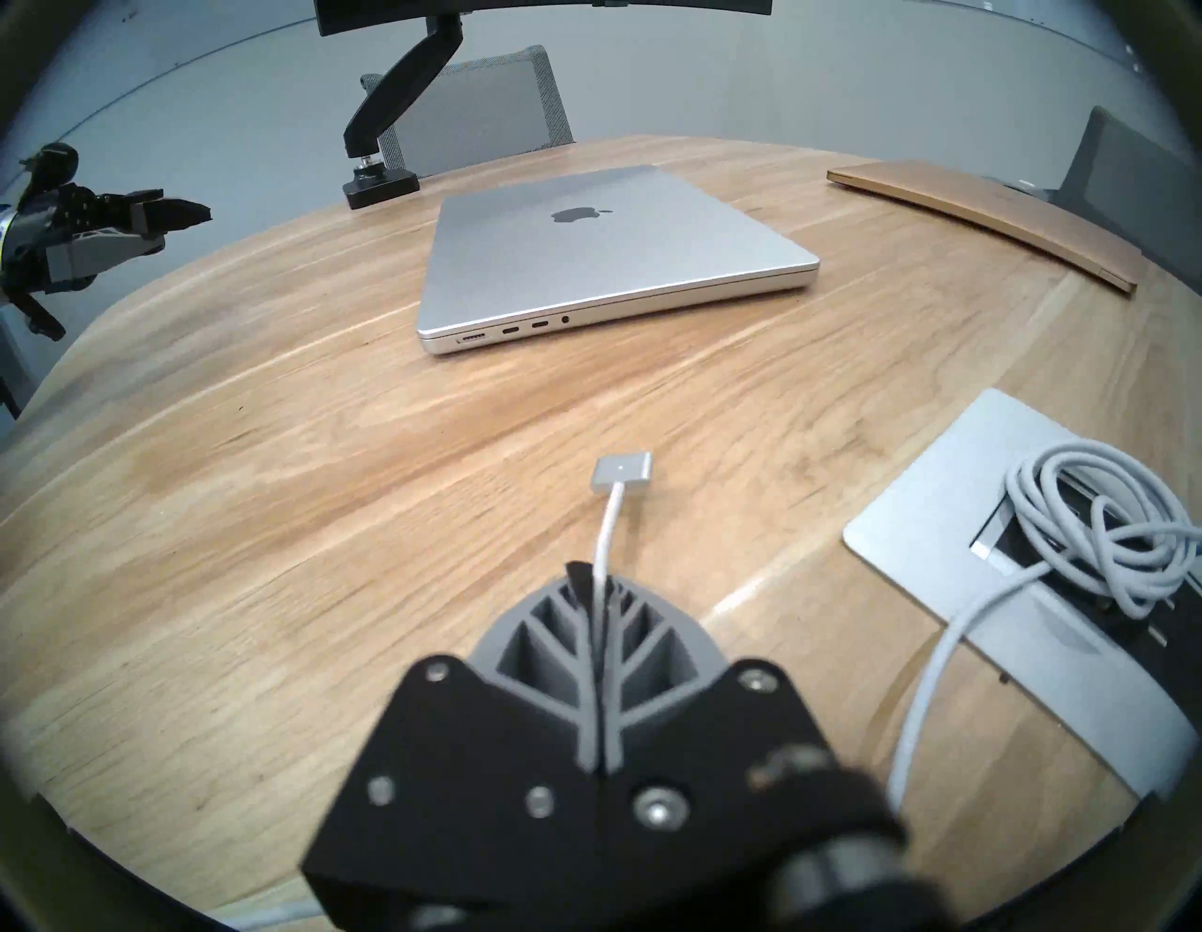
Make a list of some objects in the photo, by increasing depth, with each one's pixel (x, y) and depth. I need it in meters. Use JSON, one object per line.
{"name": "silver laptop", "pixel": [518, 261], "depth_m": 0.274}
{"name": "black monitor arm", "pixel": [398, 89], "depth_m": 0.519}
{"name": "gray mesh chair", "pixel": [479, 111], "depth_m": 0.978}

